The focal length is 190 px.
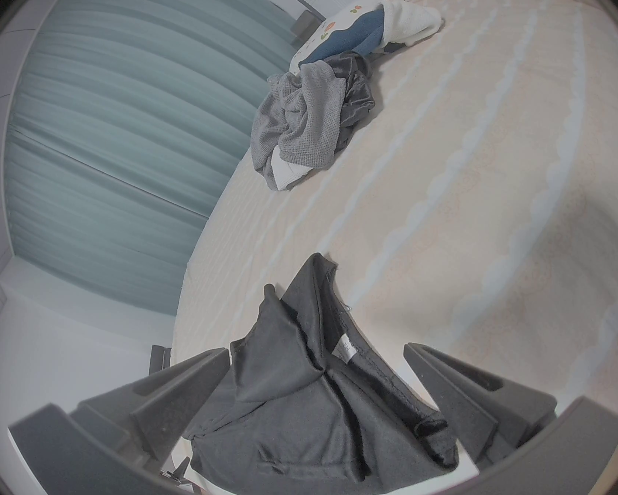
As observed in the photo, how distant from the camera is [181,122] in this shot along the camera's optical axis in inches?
43.08

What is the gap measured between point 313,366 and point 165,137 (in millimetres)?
1713

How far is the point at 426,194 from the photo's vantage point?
14.1 centimetres

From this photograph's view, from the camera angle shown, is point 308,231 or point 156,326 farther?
point 156,326

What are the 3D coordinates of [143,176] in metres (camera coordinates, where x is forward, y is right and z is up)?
(1.198, -1.326, 0.582)

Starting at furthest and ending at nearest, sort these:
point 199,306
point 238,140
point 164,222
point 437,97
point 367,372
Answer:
point 164,222, point 238,140, point 199,306, point 437,97, point 367,372

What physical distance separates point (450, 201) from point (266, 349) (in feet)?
0.757

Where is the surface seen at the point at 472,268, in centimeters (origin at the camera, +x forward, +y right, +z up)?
(9.8, 10.3, -1.3)

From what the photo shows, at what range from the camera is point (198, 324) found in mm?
547

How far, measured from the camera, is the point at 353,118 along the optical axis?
226 millimetres

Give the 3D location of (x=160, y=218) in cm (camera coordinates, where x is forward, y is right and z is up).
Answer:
(144.4, -131.9, 26.9)

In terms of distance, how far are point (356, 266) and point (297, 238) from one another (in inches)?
4.46

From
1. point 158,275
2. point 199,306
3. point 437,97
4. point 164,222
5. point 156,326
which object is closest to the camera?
point 437,97

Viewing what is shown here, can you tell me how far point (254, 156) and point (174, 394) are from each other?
1.388 feet

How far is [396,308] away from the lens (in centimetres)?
12.9

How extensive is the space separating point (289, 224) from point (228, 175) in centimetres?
142.0

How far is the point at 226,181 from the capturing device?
1470 millimetres

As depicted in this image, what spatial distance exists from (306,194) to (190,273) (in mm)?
1124

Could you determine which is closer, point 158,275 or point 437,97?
point 437,97

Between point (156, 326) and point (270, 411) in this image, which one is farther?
point (156, 326)

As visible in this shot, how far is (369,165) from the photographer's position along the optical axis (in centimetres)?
20.6

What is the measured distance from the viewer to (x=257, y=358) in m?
0.209

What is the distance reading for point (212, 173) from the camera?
139.7cm
